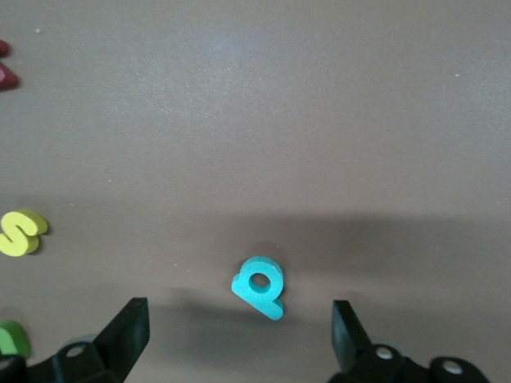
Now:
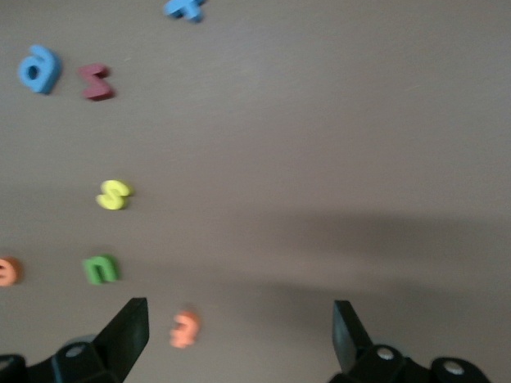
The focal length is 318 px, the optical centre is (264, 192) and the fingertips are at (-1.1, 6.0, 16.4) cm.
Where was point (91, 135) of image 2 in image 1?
out of view
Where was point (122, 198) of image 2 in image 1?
[31, 238]
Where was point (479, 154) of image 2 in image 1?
out of view
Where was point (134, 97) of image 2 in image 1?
[49, 88]
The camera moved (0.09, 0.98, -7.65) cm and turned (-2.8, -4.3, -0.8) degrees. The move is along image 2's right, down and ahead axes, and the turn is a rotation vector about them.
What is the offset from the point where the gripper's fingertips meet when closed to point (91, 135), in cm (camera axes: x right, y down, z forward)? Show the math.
Match in image 1: out of view, so can't triangulate
Depth ≈ 26.0 cm
Right of the camera ≈ -14.3 cm
Down from the camera ≈ -4.7 cm
Offset = (right, down, depth) - fingertips = (-14.3, -4.7, 26.0) - (-1.1, 6.0, 16.4) = (-13.2, -10.7, 9.6) cm
Between the fingers? no
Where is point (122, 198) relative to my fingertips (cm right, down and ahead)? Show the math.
Match in image 1: (31, 238)
Lens distortion: small
With the camera's turn undone = (31, 238) rotated by (2.8, 4.3, 0.8) degrees = (66, 217)
Disparity in x = 66 - 122 = -56 px
Pixels from centre = 66 - 264 = -198 px
Depth = (focal length * move right - pixels from centre * move ahead) / disparity = (318 * 0.09 - (-198) * (-7.65)) / (-56) = (28.62 - 1514.7) / (-56) = -1486.08 / (-56) = 26.5 cm
Right of the camera = (x - centre x) * depth / focal length = (122 - 264) * 26.5 / 318 = -11.8 cm
Down from the camera = (y - centre y) * depth / focal length = (198 - 192) * 26.5 / 318 = 0.5 cm
Offset = (right, down, depth) - fingertips = (-11.8, 0.5, 26.5) - (-1.1, 6.0, 16.4) = (-10.7, -5.5, 10.1) cm
Between the fingers? no
